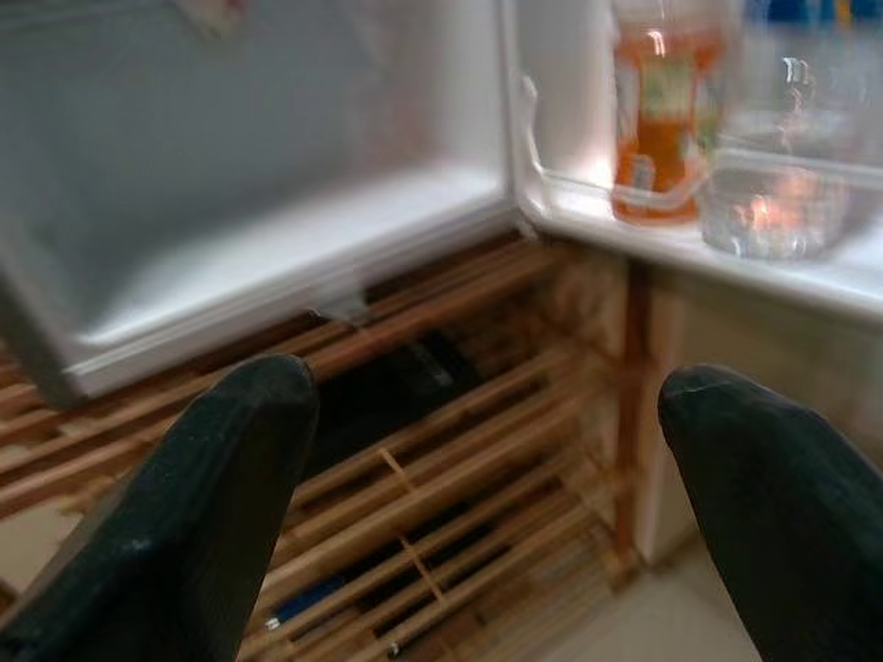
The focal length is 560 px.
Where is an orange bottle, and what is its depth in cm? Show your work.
Pixel: (672, 44)
Endpoints: (617, 96), (720, 96)
Apparent size = 720 - 617 = 103 px
Physical size ~ 5.1 cm
Distance from the camera = focal length * physical size / apparent size = 560 * 5.1 / 103 = 27.7 cm
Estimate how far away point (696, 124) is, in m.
0.281
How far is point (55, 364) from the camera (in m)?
0.360
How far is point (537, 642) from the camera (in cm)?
86.2
